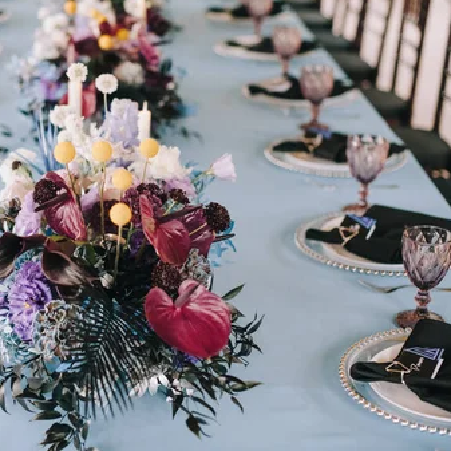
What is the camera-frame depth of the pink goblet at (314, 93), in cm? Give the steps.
Opposite edges: (316, 64), (316, 129)
Real size across the view ~ 17.0 cm
Size in pixels = 129 - 64 = 65 px
Focal length ~ 930 px
Distance = focal length * real size / size in pixels = 930 * 17.0 / 65 = 243.2 cm
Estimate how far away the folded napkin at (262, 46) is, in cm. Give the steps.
Opposite edges: (218, 45), (318, 44)
Real size across the view ~ 34.8 cm
Size in pixels = sqrt((318 - 218)**2 + (45 - 44)**2) = 100 px
Distance = focal length * real size / size in pixels = 930 * 34.8 / 100 = 323.6 cm
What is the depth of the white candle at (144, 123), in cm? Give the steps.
Opposite edges: (144, 101), (144, 139)
Real size across the view ~ 6.7 cm
Size in pixels = 139 - 101 = 38 px
Distance = focal length * real size / size in pixels = 930 * 6.7 / 38 = 164.0 cm
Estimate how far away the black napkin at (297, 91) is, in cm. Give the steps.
Opposite edges: (244, 88), (355, 88)
Real size across the view ~ 32.0 cm
Size in pixels = 355 - 244 = 111 px
Distance = focal length * real size / size in pixels = 930 * 32.0 / 111 = 268.1 cm
